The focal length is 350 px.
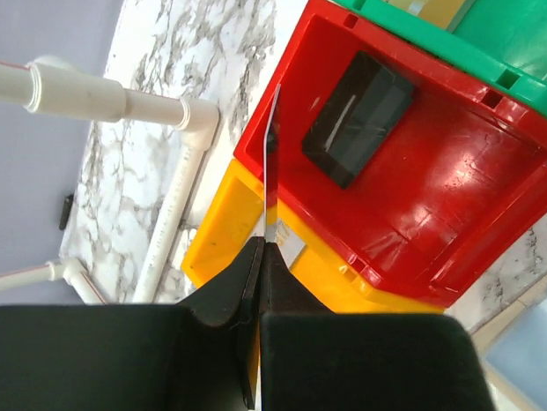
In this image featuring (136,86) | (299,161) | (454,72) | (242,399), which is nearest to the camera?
(242,399)

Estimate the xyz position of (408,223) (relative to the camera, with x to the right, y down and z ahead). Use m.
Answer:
(0.103, 0.014, 0.262)

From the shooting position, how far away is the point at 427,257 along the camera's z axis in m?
0.253

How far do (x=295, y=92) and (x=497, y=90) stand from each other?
12.8 centimetres

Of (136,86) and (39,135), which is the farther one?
(39,135)

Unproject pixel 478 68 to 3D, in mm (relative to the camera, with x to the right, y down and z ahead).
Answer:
(97, -65, 161)

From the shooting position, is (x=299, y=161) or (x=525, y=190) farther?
(x=299, y=161)

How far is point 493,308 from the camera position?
0.780 feet

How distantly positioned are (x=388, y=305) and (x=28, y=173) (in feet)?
1.833

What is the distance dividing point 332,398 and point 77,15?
547 millimetres

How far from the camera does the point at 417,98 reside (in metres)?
0.248

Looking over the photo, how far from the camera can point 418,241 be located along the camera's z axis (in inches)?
10.18

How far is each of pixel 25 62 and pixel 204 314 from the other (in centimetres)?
51.1

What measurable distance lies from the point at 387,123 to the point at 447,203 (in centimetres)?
7.2

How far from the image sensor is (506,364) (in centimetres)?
23.6

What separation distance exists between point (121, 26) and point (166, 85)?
125 millimetres

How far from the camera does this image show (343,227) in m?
0.230

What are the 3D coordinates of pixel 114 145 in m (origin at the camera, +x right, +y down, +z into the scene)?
(-0.229, -0.087, 0.499)

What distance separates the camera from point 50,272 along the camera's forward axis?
22.36 inches

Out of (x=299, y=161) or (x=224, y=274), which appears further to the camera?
(x=299, y=161)

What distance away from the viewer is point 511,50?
21.3 cm

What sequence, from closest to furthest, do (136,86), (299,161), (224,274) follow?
1. (224,274)
2. (299,161)
3. (136,86)

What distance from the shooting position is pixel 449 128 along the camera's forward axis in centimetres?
23.9
